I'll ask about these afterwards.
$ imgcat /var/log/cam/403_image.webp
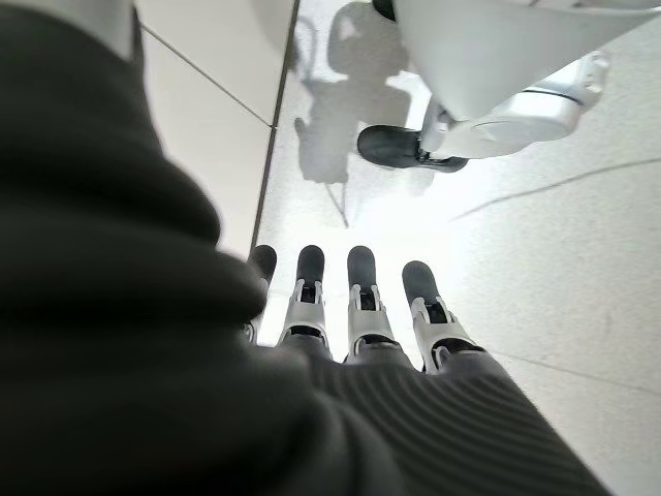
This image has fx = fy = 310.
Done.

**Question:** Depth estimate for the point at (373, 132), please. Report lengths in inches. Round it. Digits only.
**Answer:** 19

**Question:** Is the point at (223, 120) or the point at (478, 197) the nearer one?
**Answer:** point at (223, 120)

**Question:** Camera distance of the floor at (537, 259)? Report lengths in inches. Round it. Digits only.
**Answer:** 19

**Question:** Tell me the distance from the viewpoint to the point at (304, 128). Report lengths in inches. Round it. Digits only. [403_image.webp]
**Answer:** 21

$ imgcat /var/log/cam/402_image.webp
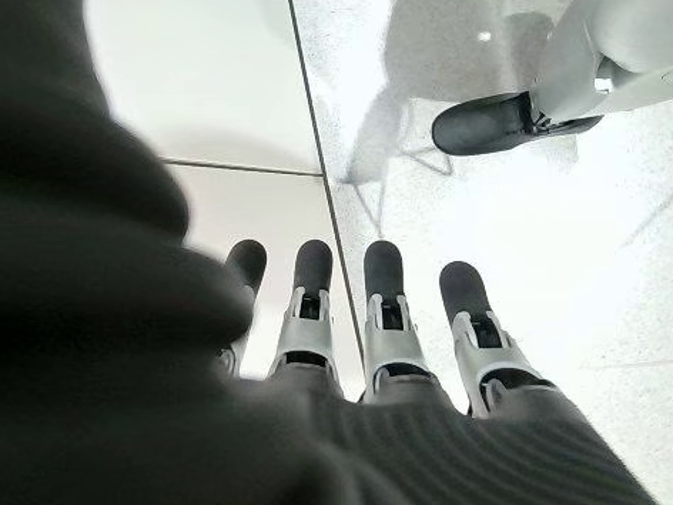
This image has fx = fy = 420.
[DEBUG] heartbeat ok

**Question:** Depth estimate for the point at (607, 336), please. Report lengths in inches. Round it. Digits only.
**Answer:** 20

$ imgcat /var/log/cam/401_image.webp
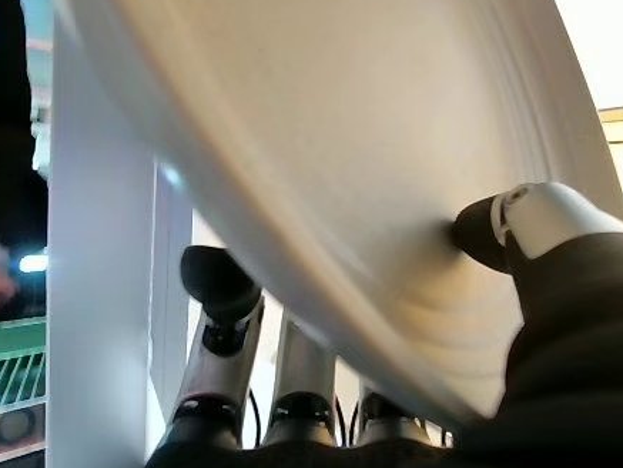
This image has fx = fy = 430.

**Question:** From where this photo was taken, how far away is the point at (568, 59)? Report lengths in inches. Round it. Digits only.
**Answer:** 6

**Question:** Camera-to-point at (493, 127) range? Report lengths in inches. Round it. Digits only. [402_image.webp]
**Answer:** 19

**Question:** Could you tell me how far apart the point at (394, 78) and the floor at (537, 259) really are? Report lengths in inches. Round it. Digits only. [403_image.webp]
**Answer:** 15

